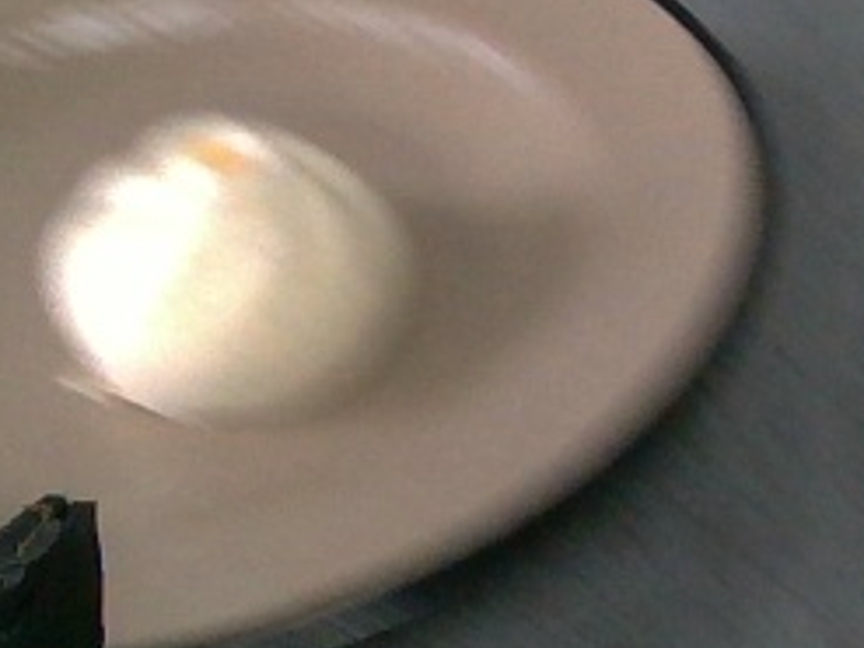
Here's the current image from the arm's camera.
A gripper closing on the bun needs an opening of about 0.054 m.
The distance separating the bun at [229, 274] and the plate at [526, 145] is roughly 0.077 m.
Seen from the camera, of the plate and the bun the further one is the plate.
